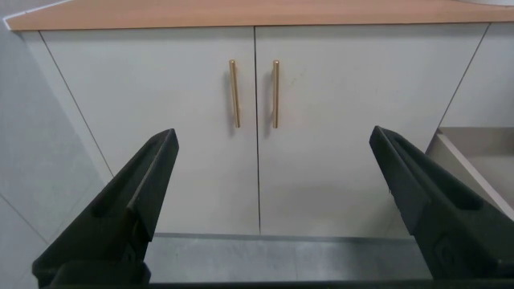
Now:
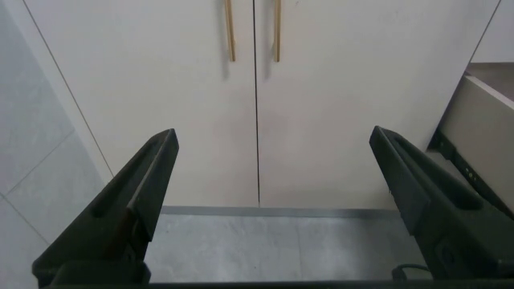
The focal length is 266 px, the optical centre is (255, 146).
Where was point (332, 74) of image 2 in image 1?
[323, 134]
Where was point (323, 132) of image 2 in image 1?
[316, 176]
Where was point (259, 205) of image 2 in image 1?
[259, 233]
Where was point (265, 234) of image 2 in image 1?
[265, 256]
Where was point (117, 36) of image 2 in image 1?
[139, 105]
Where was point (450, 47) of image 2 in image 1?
[423, 115]
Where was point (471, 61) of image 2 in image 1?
[440, 125]
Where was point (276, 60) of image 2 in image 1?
[275, 126]
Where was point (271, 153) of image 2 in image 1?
[271, 193]
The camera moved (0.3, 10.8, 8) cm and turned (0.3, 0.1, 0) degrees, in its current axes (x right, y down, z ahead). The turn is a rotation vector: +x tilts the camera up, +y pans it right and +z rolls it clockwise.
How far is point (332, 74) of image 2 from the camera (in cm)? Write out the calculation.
Match in image 1: (323, 134)
Lens distortion: small
Without the rotation = (323, 134) rotated by (-0.3, -0.1, 0) degrees = (322, 135)
Shift in y = 135 - 74 = 61 px
Pixels from centre = 135 - 146 = -11 px
Depth = (focal length * move down - pixels from centre * move ahead) / shift = (266 * 10.8 - (-11) * 8) / 61 = (2872.8 - (-88)) / 61 = 2960.8 / 61 = 48.5 cm
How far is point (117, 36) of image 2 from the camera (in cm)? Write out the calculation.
Match in image 1: (139, 105)
Lens distortion: small
Without the rotation = (139, 105) rotated by (-0.3, -0.1, 0) degrees = (139, 106)
Shift in y = 106 - 36 = 70 px
Pixels from centre = 106 - 146 = -40 px
Depth = (focal length * move down - pixels from centre * move ahead) / shift = (266 * 10.8 - (-40) * 8) / 70 = (2872.8 - (-320)) / 70 = 3192.8 / 70 = 45.6 cm
